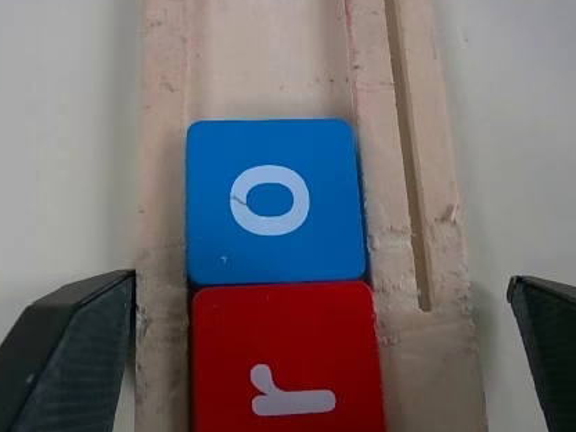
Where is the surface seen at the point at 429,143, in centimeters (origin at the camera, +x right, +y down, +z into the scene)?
(2.8, -1.4, 10.9)

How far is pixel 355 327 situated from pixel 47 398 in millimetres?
48

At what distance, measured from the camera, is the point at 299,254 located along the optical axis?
95 millimetres

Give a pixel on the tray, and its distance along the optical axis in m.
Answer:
[262, 40], 0.120 m

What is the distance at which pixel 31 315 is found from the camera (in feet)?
0.239

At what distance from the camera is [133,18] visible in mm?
128

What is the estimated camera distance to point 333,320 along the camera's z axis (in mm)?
91

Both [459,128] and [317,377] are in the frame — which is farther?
[459,128]

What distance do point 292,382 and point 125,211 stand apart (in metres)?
0.052

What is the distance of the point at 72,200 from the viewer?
114 millimetres

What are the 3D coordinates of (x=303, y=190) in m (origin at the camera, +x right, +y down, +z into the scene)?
(0.003, -0.004, 0.099)

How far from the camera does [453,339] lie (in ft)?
0.314

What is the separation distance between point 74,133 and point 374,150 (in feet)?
0.210

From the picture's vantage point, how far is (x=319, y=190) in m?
0.099

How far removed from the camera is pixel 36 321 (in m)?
0.071
